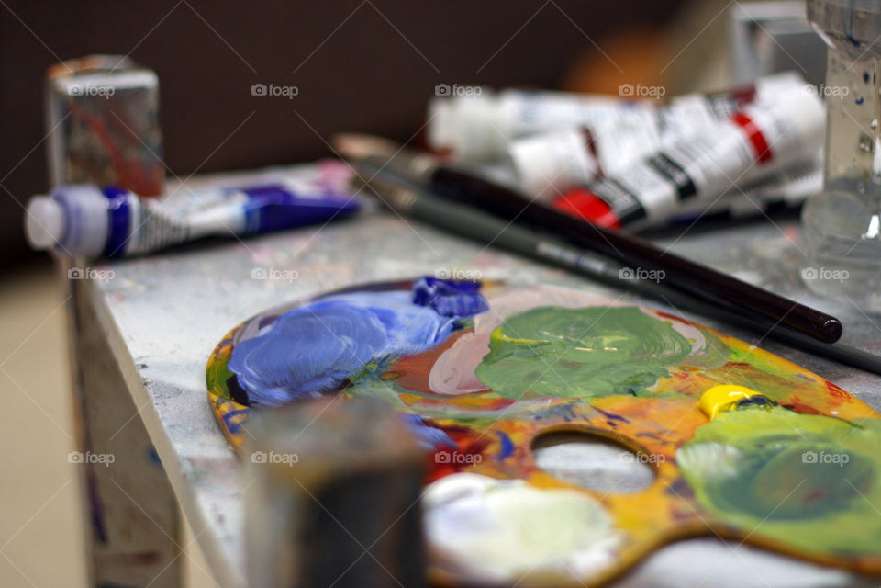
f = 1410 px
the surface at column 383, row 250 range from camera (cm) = 48.6
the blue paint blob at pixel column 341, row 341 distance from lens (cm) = 38.7
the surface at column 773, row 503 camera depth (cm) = 32.1
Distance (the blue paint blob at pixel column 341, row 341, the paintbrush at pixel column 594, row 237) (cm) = 10.2
